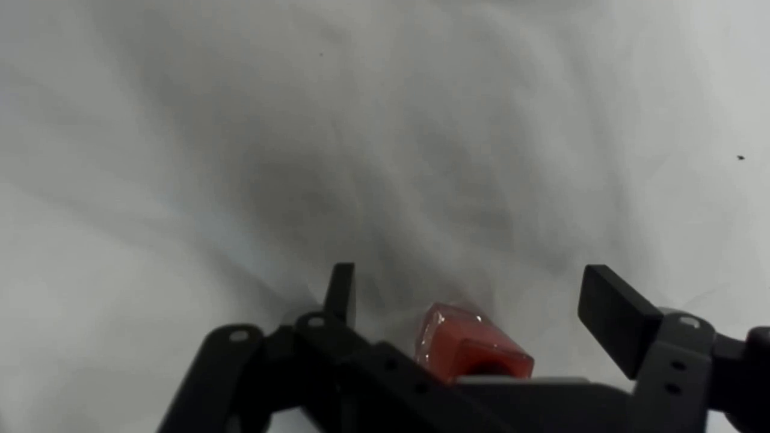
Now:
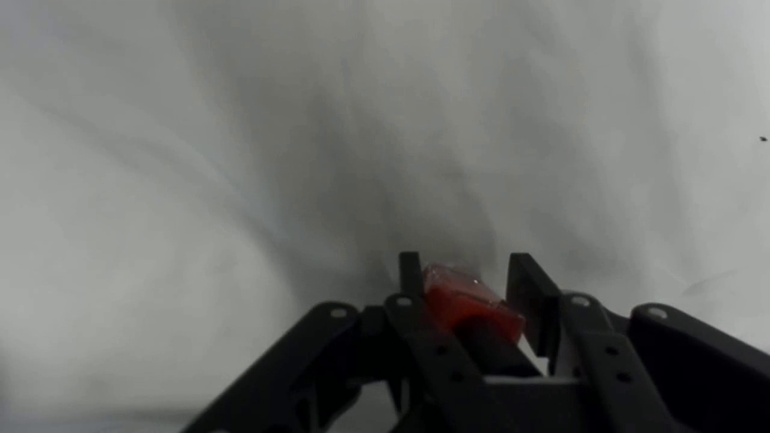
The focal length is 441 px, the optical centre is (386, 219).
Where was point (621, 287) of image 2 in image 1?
hidden
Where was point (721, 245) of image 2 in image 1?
[709, 262]
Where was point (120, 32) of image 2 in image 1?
[106, 109]
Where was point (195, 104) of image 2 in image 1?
[188, 174]
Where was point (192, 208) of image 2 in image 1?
[193, 276]
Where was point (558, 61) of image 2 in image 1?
[540, 102]
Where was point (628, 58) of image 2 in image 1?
[606, 93]
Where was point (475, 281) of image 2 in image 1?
[478, 318]
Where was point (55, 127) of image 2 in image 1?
[48, 209]
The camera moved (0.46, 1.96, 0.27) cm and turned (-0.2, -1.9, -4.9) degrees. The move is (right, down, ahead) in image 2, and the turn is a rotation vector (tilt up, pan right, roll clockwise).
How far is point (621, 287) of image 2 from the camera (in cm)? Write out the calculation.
In image 1: hidden, so can't triangulate
Depth ≈ 18.7 cm
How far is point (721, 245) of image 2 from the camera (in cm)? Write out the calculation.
In image 1: (709, 262)
Lens distortion: small
Without the rotation = (709, 262) rotated by (0.2, 1.9, 4.9) degrees = (727, 290)
Shift in y = 290 - 245 = 45 px
Pixels from centre = 290 - 219 = 71 px
Depth = (focal length · move down - pixels from centre · move ahead) / shift = (441 · 1.96 - 71 · 0.27) / 45 = (864.36 - 19.17) / 45 = 845.19 / 45 = 18.8 cm
